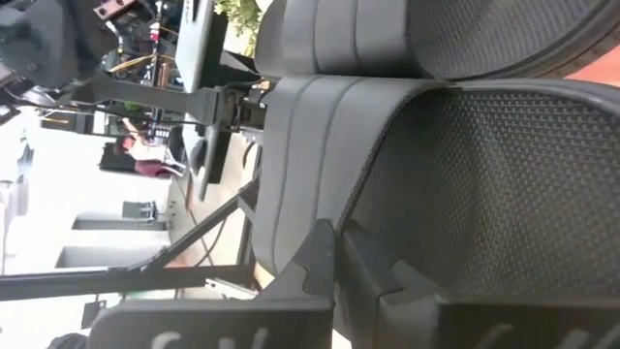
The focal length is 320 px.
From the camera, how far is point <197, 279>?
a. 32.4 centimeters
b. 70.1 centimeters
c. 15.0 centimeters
b.
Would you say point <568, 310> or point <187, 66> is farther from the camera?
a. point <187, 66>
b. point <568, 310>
a.
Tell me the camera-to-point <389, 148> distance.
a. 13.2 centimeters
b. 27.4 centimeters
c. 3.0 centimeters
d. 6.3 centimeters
a.
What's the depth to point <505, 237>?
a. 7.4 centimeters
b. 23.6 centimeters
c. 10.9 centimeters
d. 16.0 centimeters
c.
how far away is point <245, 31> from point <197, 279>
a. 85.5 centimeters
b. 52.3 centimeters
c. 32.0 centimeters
b.
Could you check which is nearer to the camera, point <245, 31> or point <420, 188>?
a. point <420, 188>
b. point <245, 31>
a.
